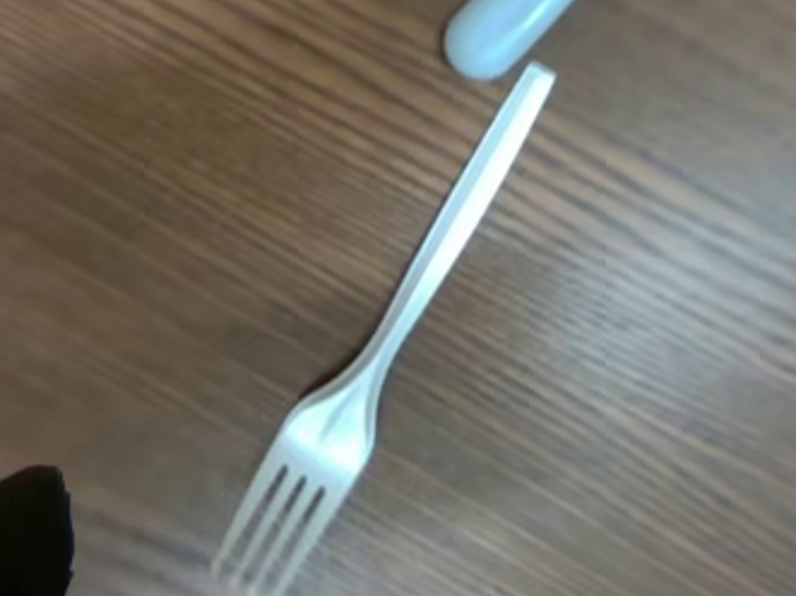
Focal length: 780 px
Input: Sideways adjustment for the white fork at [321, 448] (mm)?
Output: 39 millimetres to the left, more or less.
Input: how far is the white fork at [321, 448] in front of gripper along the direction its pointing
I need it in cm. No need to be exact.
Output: Approximately 11 centimetres.
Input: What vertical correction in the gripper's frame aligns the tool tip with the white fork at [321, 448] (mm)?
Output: Move 85 millimetres down.
